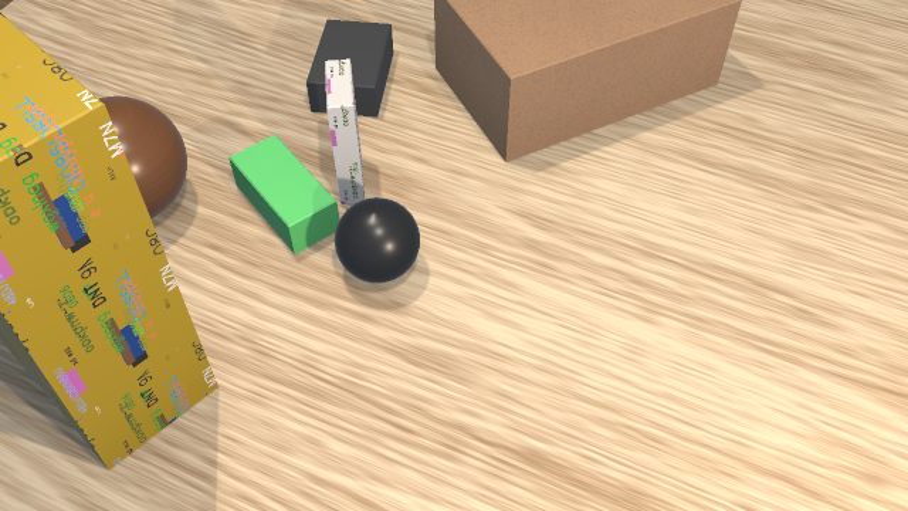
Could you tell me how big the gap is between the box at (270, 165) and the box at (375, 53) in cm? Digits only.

4.4

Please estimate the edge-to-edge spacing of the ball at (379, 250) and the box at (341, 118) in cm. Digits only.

2.4

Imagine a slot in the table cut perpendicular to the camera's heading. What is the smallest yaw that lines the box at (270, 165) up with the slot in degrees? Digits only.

52

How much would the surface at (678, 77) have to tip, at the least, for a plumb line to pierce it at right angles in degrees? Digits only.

90

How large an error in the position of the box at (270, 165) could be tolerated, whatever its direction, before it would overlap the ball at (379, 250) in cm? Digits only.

1.2

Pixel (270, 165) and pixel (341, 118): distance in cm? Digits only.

5.9

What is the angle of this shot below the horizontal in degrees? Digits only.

52

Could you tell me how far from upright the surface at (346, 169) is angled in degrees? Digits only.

0

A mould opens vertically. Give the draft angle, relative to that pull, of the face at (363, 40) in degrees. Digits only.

90

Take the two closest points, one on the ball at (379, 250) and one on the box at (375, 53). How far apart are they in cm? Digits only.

9.0

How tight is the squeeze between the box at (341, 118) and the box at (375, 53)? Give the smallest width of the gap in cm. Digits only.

3.3

